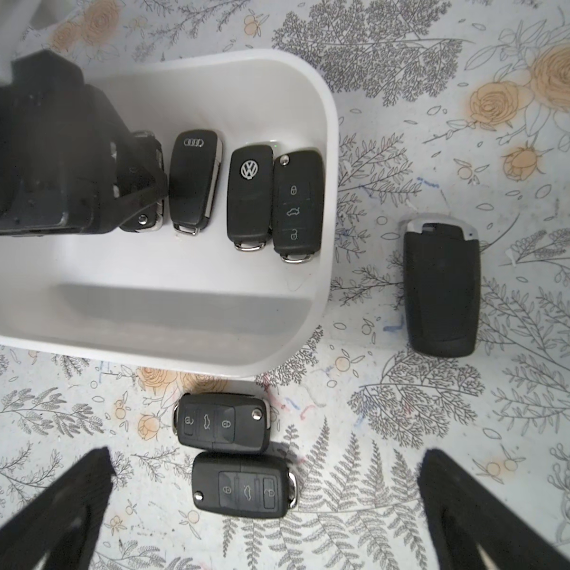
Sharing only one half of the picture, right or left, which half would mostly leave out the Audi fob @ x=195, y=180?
right

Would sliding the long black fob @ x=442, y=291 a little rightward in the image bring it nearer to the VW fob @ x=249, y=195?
no

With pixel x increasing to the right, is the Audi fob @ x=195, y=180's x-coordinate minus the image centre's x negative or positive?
negative

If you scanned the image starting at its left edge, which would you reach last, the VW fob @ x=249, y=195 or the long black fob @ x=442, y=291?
the long black fob

